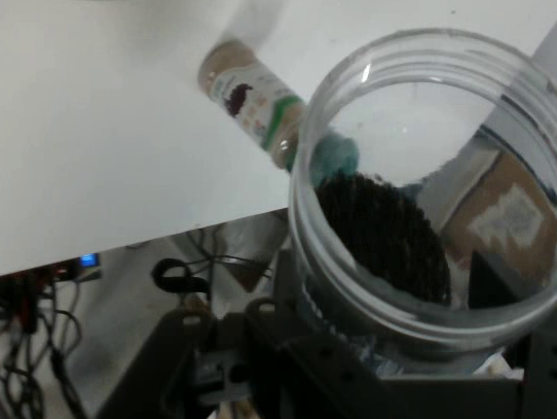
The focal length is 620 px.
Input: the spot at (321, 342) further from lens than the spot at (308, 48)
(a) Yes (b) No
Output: b
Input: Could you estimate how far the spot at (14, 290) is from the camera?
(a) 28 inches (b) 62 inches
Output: a
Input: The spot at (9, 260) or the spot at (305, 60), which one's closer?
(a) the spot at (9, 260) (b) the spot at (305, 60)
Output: a
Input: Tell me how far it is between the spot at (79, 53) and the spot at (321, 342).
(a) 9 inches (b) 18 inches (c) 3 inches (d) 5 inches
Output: a
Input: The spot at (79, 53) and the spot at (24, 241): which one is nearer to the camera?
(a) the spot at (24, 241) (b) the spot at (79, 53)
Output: b
